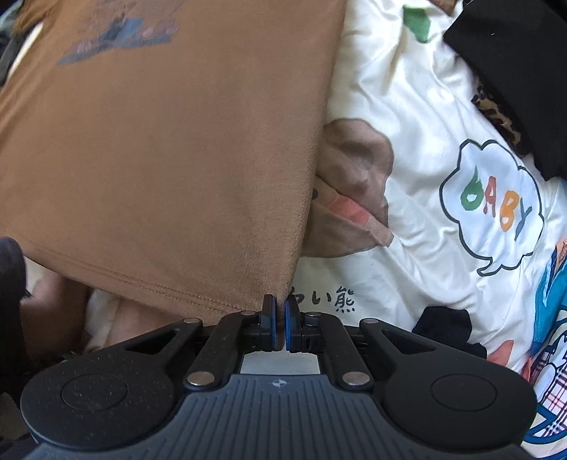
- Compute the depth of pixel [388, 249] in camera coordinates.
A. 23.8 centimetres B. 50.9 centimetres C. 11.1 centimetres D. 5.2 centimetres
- A. 23.8 centimetres
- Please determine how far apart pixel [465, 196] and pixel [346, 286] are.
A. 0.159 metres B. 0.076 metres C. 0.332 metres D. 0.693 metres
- A. 0.159 metres
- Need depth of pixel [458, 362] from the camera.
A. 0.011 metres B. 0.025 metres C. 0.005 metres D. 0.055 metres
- D. 0.055 metres
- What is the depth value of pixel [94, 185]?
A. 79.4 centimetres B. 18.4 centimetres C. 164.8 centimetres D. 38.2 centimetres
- B. 18.4 centimetres
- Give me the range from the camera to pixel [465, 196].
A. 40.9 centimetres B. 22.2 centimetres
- B. 22.2 centimetres
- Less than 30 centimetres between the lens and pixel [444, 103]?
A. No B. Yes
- B. Yes
